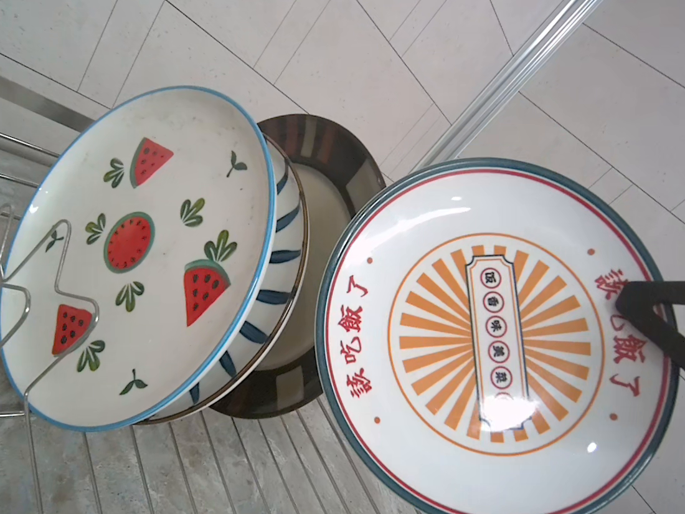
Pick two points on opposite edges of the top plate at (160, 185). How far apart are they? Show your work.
True size ~ 20.1 cm
Edges: (54, 421), (222, 95)
Size in pixels = sqrt((222 - 54)**2 + (421 - 95)**2) = 367 px
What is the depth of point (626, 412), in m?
0.209
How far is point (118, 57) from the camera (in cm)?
43.7
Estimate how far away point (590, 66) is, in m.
0.663
